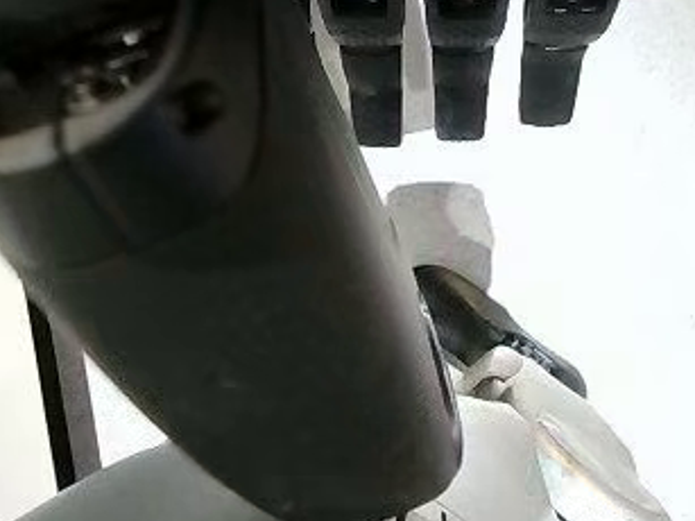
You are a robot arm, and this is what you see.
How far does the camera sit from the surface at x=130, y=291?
56 mm
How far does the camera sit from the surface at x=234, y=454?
73 mm
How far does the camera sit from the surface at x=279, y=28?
53 mm
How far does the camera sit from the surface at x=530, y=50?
141 mm
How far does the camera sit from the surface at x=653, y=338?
564 mm
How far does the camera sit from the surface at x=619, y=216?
570 mm
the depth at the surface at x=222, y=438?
71 mm
